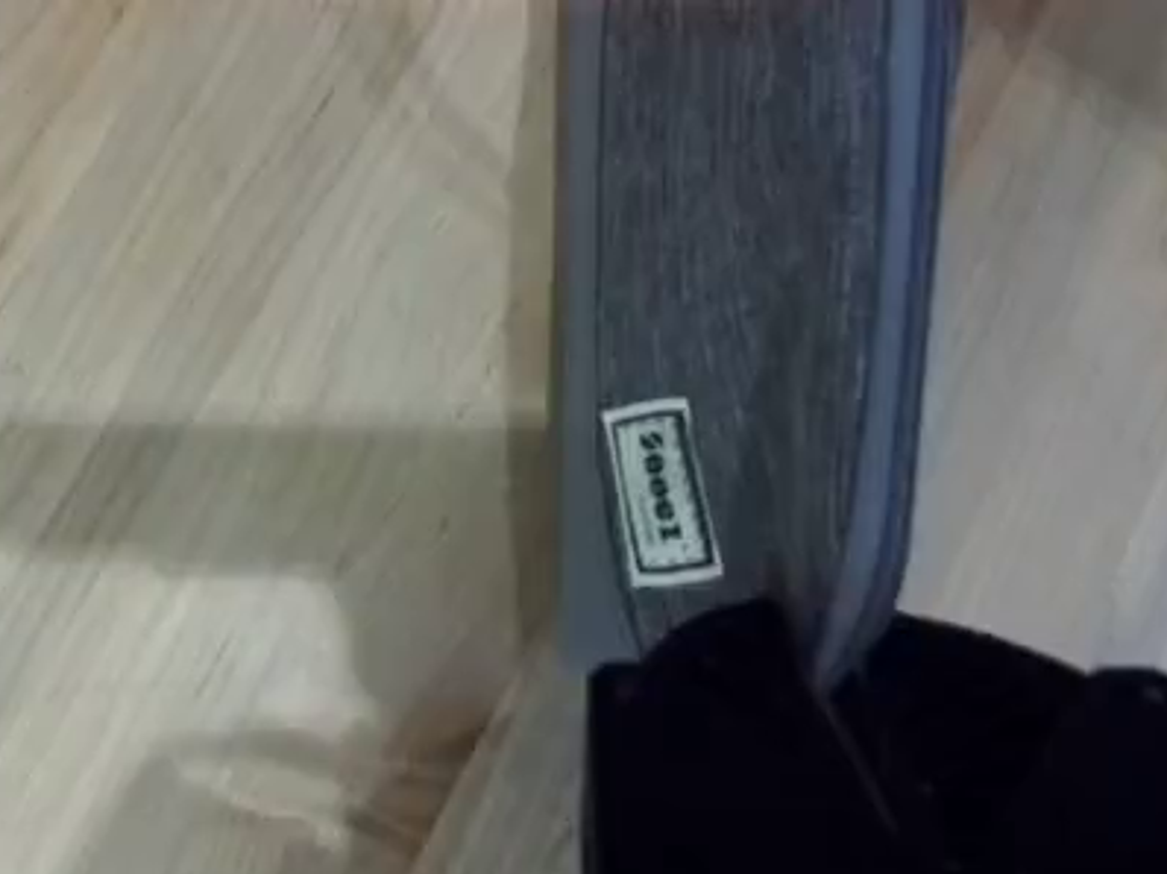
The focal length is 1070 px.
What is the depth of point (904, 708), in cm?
16.4
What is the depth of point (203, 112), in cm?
24.0
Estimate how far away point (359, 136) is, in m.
0.248
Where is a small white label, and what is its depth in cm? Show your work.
Position in the image: (669, 538)
Endpoints: (646, 402), (677, 584)
Size in pixels = √((677 − 646)² + (584 − 402)²) = 185 px
Physical size ≈ 3.5 cm
Distance from the camera = focal length × physical size / size in pixels = 1070 × 3.5 / 185 = 20.2 cm
